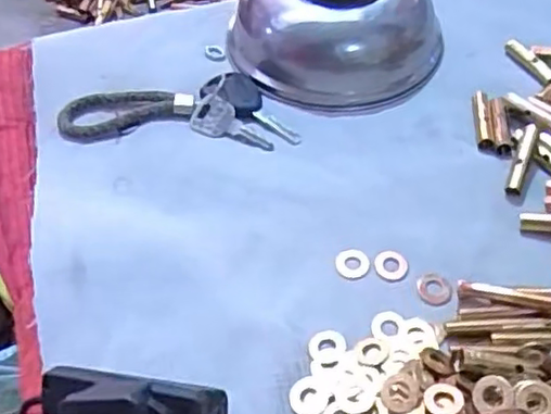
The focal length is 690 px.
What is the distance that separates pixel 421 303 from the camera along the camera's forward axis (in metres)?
0.333

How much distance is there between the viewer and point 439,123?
410 mm

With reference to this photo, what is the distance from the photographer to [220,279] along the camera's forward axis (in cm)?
33.1

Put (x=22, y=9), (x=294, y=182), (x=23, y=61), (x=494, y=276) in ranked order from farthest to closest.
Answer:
(x=22, y=9), (x=23, y=61), (x=294, y=182), (x=494, y=276)

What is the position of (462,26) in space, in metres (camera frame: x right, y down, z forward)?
(0.132, -0.127, 0.472)

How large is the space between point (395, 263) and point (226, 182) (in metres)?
0.102

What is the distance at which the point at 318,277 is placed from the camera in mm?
338

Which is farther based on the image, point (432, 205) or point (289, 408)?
point (432, 205)

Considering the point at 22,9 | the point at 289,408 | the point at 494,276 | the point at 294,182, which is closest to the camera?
the point at 289,408

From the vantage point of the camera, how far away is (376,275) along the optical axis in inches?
13.41

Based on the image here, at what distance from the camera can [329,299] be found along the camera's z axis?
1.084 feet

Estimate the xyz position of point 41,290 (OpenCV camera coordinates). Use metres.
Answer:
(-0.107, 0.038, 0.329)

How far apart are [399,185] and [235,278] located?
109 millimetres

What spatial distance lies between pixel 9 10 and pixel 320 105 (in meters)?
0.617

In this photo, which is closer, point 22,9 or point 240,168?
point 240,168

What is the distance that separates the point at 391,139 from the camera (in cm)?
39.9

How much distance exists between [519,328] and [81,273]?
0.674 feet

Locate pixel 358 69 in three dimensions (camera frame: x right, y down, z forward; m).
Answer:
(0.052, -0.087, 0.426)

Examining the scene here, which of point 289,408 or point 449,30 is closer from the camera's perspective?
point 289,408

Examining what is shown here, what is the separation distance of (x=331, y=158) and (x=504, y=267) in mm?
113

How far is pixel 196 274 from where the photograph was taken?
0.333m

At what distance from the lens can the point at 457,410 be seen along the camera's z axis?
283mm

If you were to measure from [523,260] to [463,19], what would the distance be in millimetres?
208
